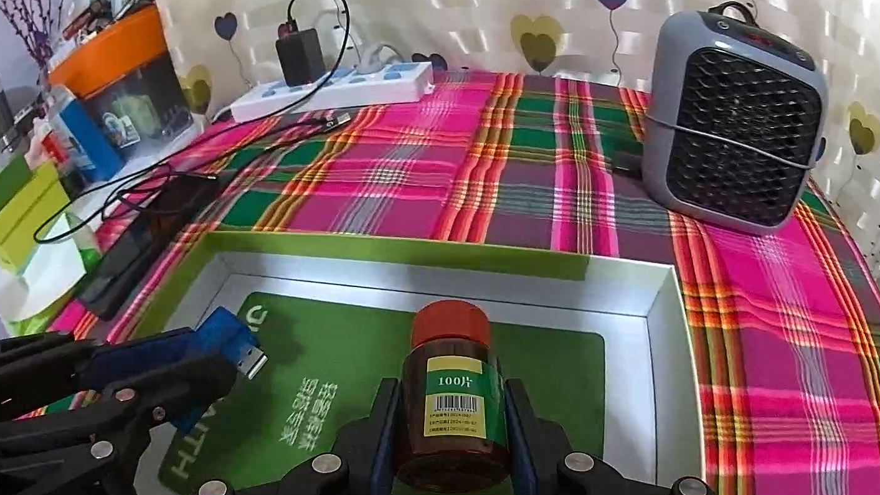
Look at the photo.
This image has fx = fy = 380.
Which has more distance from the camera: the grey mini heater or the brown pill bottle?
The grey mini heater

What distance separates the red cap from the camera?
Approx. 12.0 centimetres

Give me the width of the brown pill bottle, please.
Approx. 2.7 centimetres

